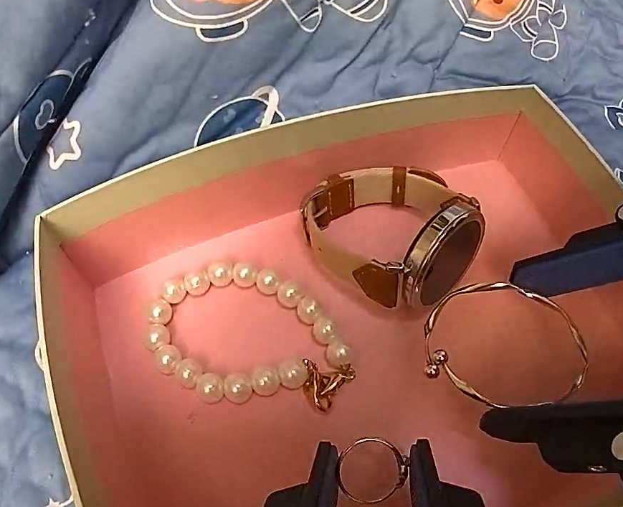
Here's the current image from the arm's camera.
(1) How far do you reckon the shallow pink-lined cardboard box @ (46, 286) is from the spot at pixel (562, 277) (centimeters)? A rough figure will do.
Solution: 16
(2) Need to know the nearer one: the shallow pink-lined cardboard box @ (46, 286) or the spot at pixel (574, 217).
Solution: shallow pink-lined cardboard box @ (46, 286)
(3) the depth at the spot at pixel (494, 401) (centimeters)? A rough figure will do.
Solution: 14
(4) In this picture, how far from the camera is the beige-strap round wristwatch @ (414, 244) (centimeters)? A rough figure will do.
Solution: 13
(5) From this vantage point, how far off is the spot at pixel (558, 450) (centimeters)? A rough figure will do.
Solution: 9
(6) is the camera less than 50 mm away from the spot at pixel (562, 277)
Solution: No
